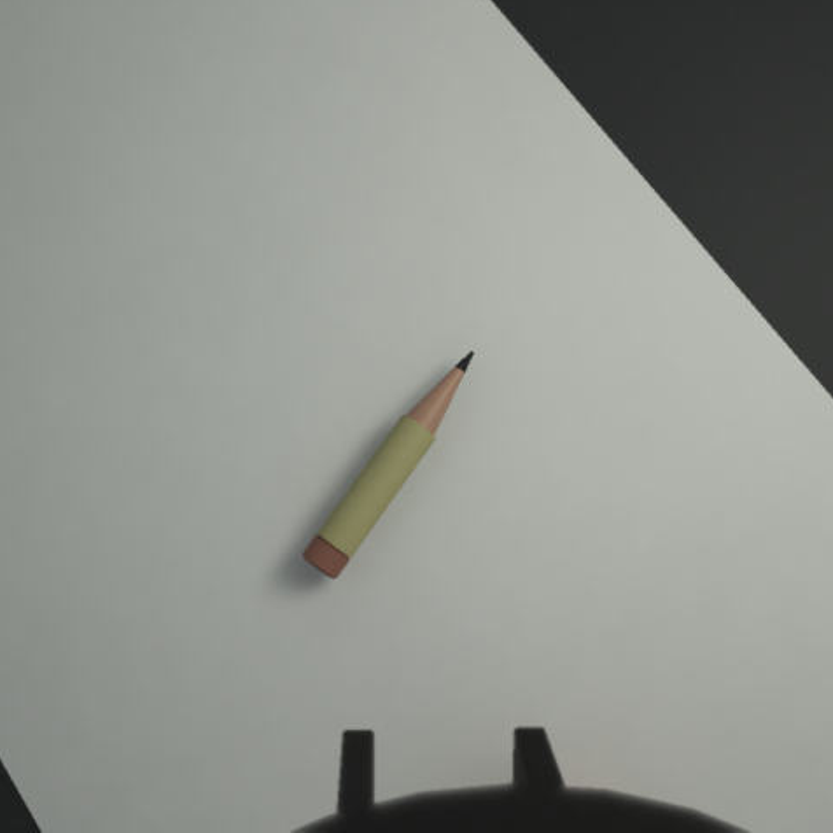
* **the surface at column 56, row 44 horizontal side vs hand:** Left
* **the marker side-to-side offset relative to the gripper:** Left by 0.9 centimeters
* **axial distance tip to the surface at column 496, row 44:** 24.7 centimeters
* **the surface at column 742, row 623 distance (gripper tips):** 20.2 centimeters
